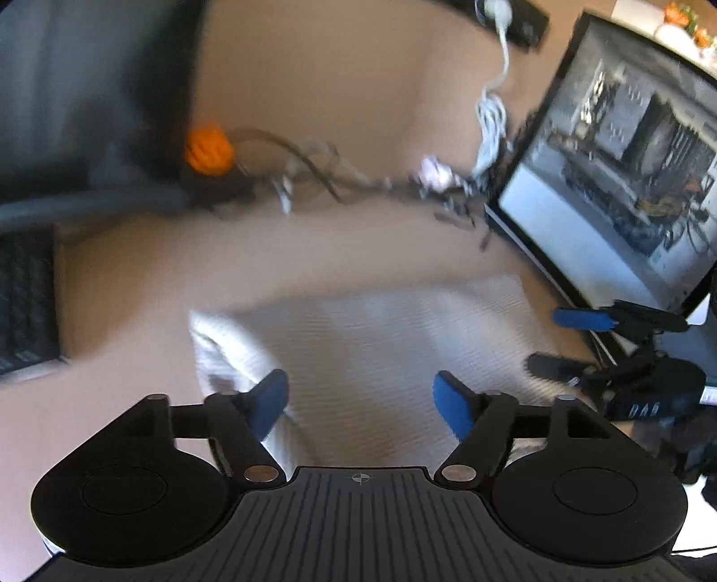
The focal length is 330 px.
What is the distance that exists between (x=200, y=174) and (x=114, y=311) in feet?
0.578

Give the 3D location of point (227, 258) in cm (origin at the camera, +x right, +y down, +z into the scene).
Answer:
(-12.4, -3.7, 30.2)

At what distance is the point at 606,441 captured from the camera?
6.0 cm

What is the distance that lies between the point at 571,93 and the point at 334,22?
33.4 cm

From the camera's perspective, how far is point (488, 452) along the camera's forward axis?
0.221ft

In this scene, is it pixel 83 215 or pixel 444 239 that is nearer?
pixel 83 215

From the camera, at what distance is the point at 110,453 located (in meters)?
0.055

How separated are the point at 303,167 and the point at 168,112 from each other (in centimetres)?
18.5

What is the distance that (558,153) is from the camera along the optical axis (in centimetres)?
42.4

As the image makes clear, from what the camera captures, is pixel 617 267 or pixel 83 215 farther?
pixel 617 267

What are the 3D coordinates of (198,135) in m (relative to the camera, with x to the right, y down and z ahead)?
(-0.176, -0.178, 0.310)

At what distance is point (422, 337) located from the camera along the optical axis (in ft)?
0.811

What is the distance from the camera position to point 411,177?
1.609 feet

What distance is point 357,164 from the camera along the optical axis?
44.7 centimetres

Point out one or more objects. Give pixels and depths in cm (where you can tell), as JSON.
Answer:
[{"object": "tan desk", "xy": [314, 251], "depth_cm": 34.5}, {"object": "striped garment", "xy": [381, 349]}]

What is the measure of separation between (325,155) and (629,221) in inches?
16.32

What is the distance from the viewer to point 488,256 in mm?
450

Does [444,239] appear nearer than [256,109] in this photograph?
No
